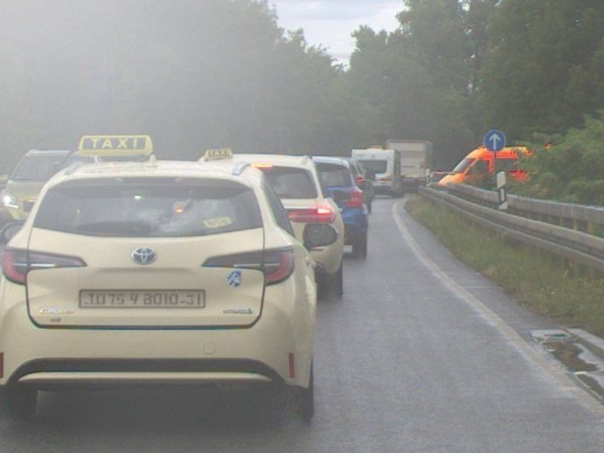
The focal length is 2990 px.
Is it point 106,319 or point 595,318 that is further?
point 595,318

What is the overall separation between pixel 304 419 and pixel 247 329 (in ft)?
2.28

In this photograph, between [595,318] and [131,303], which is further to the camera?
[595,318]

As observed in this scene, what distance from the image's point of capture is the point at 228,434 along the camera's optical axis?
15522 millimetres

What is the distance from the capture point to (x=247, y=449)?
598 inches

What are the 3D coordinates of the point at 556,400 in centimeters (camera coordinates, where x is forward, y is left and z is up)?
(1819, -155, -105)

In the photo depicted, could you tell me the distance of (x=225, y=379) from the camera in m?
15.2

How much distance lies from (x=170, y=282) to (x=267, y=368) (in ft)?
2.16

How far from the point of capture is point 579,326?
25746 mm

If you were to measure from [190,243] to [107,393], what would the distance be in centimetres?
86

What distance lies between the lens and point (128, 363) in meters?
15.2

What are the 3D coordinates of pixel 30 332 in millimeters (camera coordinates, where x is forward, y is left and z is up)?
(15262, 1382, -536)

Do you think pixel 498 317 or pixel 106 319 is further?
pixel 498 317

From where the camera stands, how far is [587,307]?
91.5 ft

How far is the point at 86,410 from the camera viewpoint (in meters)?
15.7

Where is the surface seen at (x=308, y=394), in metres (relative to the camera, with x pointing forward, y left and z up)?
(15.41, -0.04, -0.86)

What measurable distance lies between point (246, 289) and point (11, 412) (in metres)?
1.38

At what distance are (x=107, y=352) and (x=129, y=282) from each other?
37 centimetres

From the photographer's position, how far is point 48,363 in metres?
15.2

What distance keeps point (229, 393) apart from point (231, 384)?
0.88 feet

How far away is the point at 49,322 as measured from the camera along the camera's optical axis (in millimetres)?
15246
